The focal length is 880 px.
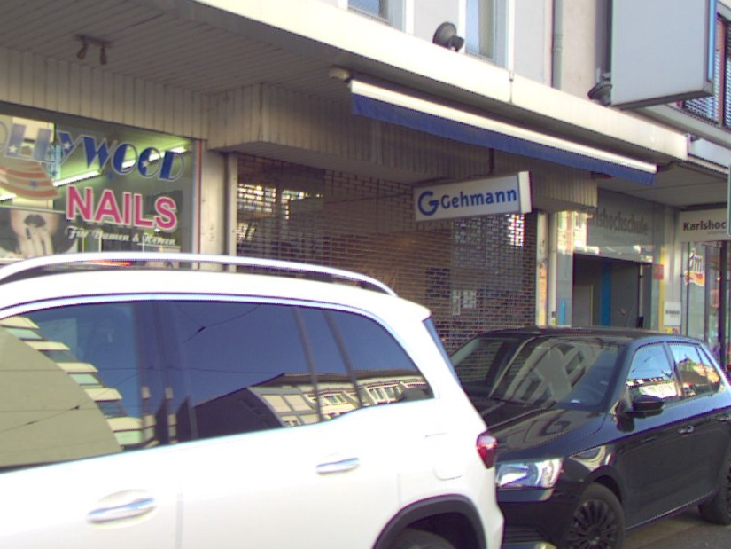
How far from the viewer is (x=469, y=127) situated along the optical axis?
8457mm

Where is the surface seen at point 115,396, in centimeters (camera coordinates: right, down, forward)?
(-116, 55, 397)

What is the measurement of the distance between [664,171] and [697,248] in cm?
429

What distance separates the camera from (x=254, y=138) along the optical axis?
7.89m

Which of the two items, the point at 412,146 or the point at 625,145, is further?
the point at 625,145

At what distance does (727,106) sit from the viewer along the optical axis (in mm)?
18421

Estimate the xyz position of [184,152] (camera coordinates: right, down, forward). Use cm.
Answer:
(-168, -110, 811)

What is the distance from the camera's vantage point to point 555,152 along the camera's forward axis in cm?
971

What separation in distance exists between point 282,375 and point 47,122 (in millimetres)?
5037

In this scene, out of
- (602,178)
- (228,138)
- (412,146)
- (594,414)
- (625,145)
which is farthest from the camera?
(602,178)

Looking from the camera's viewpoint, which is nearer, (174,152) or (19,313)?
(19,313)

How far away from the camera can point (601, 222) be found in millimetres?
14344

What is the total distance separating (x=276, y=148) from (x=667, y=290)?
9.88 metres

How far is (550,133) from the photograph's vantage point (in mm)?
9623

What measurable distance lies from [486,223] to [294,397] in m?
8.69

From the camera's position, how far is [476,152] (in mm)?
10353

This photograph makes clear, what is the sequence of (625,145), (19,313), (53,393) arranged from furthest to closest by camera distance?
(625,145) > (53,393) > (19,313)

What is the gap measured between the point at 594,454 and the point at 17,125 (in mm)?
4618

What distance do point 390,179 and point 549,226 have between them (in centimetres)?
314

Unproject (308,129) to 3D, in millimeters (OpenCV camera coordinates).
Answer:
(-533, -1254, 8111)

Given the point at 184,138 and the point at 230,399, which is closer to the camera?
the point at 230,399

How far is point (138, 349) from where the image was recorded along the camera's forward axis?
258 centimetres

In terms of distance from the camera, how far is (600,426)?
19.0ft
